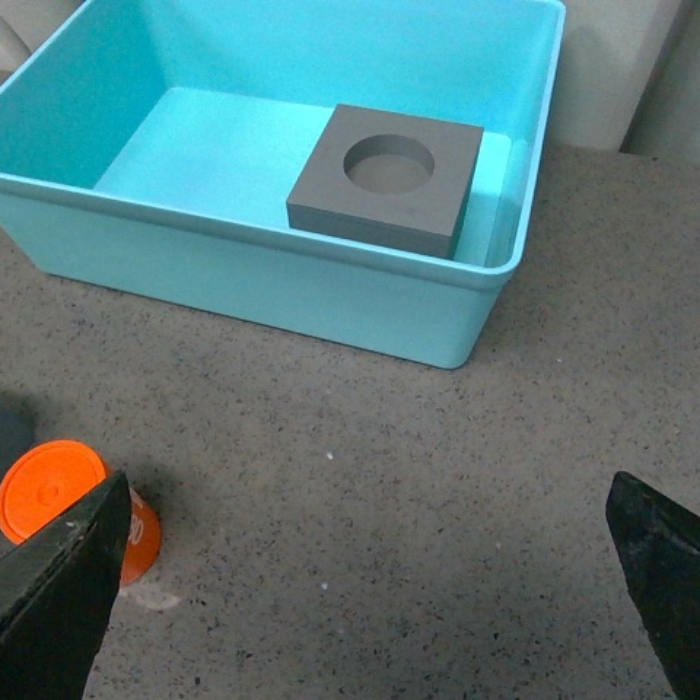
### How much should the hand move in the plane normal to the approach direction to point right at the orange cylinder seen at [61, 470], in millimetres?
left by 111 mm / down by 91 mm

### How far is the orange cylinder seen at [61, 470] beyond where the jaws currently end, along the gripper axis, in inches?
roughly 4 in

